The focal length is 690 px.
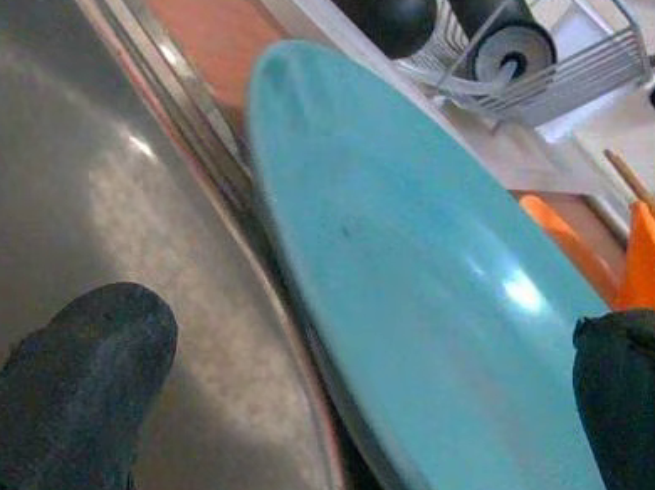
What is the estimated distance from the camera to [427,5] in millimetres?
350

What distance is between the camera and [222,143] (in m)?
0.215

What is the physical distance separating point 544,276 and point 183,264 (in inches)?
5.80

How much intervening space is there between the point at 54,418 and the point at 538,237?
22.8cm

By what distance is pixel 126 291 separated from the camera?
97 mm

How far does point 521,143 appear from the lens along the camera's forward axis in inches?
22.32

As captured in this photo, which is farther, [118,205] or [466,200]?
[466,200]

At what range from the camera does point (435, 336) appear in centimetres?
21.2

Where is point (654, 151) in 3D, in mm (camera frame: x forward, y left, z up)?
(727, -344, 98)

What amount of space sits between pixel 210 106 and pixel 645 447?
18.1cm

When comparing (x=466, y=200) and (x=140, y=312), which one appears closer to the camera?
(x=140, y=312)

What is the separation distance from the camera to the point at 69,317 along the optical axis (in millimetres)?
87

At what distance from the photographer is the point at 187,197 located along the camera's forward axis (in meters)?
0.194

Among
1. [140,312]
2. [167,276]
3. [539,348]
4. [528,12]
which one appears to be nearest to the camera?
[140,312]

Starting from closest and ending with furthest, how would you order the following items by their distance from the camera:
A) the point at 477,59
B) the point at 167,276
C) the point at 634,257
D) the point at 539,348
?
the point at 167,276, the point at 539,348, the point at 634,257, the point at 477,59

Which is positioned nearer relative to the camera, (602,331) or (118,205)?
(602,331)

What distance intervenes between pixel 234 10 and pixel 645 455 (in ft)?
0.951

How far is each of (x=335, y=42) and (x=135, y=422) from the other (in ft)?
0.924

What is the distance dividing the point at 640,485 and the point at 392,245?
14.4 cm

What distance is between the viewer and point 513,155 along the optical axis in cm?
51.8

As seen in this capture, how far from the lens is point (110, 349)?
80mm

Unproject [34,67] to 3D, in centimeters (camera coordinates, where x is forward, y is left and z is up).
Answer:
(22.6, 9.8, 5.9)

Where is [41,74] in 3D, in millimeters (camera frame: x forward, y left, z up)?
(224, 95, 57)
